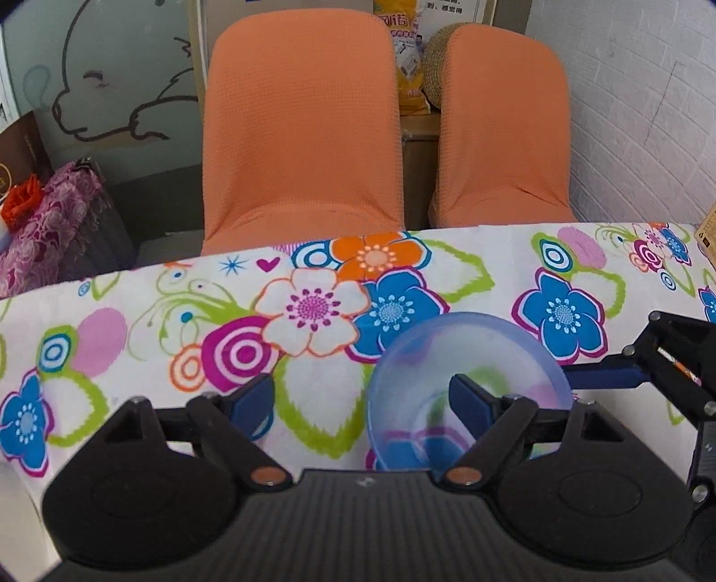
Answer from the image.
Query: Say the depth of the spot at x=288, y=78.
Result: 47 cm
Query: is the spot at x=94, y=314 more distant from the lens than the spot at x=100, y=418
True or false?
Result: true
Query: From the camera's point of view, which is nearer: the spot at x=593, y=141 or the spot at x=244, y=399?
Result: the spot at x=244, y=399
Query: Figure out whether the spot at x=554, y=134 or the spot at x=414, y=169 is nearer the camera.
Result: the spot at x=554, y=134
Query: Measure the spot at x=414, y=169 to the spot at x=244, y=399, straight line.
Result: 91 cm
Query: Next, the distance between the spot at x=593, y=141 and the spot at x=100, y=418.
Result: 110 cm
